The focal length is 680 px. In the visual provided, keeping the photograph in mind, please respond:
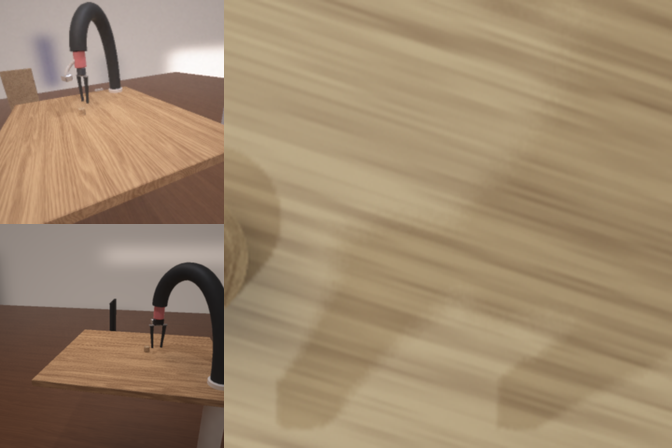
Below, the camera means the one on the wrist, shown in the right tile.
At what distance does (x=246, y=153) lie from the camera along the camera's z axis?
14.4cm

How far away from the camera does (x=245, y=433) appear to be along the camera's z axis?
5.84 inches

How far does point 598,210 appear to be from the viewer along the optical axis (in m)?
0.149

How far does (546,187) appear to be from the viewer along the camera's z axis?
0.148 metres

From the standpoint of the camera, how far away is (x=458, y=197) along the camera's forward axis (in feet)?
0.483

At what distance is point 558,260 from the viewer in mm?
150
